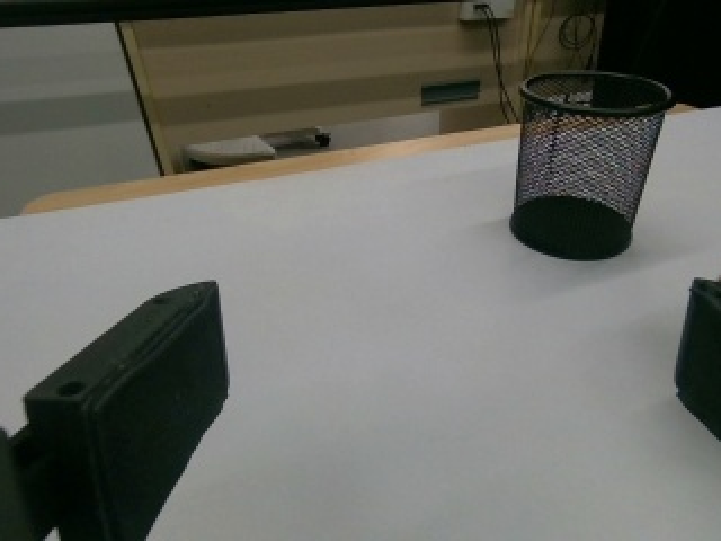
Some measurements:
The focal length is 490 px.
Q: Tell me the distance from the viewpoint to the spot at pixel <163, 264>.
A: about 33.1 cm
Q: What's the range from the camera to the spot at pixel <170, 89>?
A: about 134.0 cm
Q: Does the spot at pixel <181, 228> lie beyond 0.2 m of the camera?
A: yes
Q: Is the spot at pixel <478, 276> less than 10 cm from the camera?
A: no
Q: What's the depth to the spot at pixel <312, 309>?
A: about 28.1 cm
